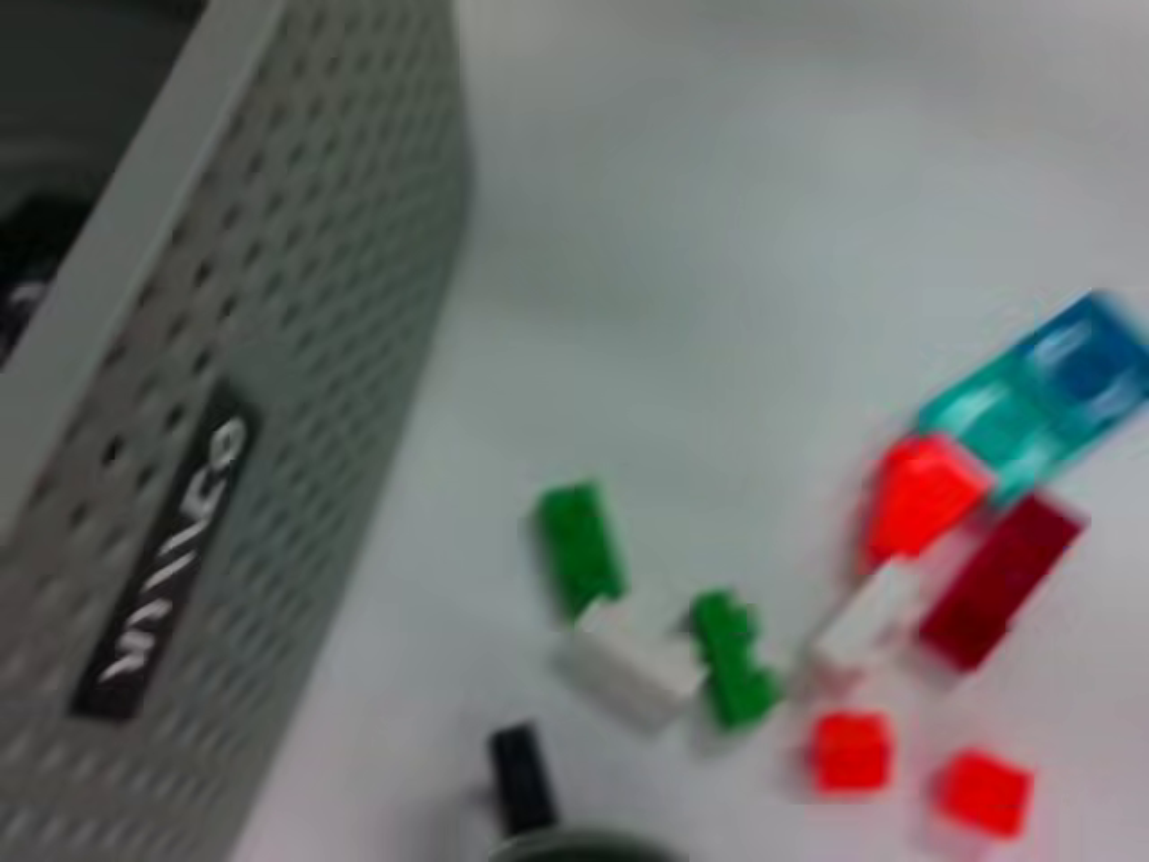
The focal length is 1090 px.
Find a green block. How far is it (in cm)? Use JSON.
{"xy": [571, 521], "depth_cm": 28.2}
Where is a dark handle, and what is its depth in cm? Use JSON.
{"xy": [528, 809], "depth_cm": 23.0}
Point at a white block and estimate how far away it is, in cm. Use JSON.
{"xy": [884, 609], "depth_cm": 27.4}
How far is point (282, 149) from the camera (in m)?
0.178
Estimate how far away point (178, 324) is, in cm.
15.8
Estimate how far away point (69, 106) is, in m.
0.341
